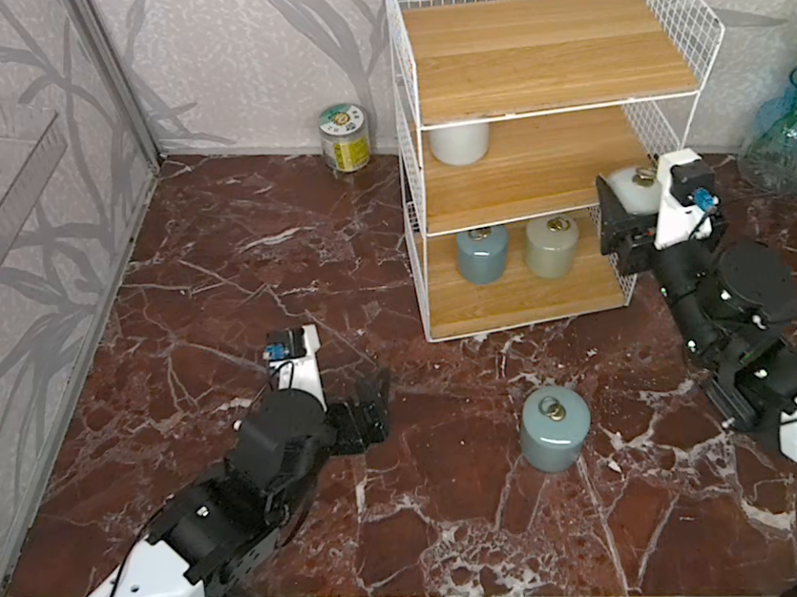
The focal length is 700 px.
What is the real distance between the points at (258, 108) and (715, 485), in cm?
90.5
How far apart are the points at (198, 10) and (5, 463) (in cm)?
66.8
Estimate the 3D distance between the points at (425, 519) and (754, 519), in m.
0.397
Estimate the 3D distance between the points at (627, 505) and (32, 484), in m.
0.769
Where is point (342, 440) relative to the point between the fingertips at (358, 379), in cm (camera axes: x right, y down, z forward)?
-0.4, 4.1, -9.3
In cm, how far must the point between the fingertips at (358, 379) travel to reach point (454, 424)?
17.7
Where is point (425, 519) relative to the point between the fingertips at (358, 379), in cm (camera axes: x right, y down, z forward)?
7.6, 17.7, 3.3
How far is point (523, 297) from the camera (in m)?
1.036
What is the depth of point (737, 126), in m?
1.243
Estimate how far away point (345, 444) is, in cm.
72.0
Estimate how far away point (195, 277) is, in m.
1.076
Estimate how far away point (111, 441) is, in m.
0.906
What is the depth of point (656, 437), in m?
0.909
